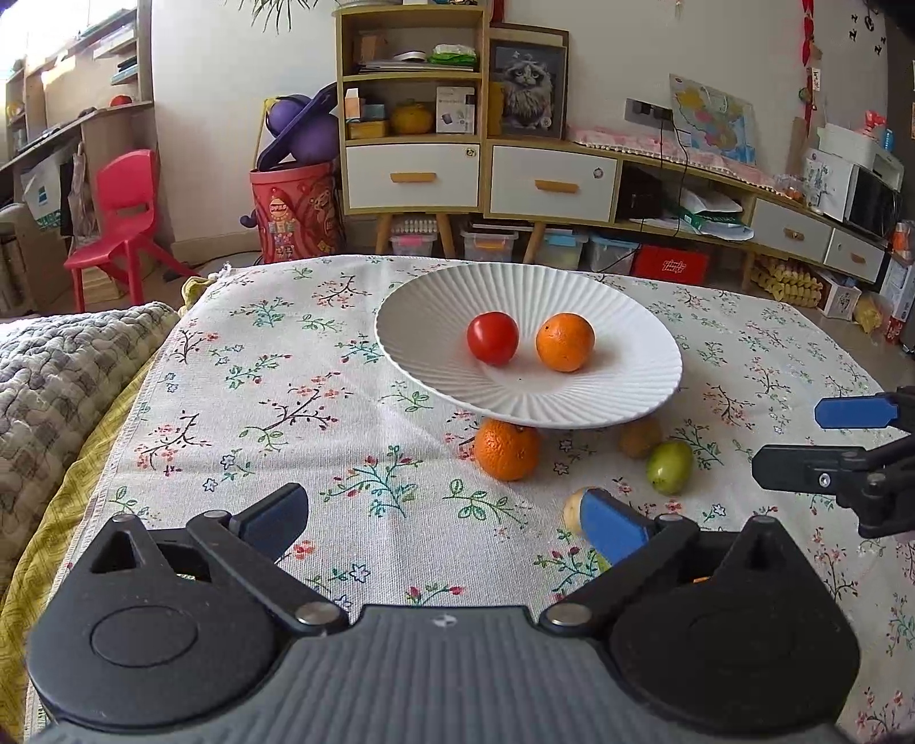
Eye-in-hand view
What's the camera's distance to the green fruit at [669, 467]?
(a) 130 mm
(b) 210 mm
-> b
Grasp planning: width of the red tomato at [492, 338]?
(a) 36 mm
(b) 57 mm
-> a
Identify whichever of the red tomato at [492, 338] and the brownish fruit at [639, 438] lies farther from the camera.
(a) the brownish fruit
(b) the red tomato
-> b
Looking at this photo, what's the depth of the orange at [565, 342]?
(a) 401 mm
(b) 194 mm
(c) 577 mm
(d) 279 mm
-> d
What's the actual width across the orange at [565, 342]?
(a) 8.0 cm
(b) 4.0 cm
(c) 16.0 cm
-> b
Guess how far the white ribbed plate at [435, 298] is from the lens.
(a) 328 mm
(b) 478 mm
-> a
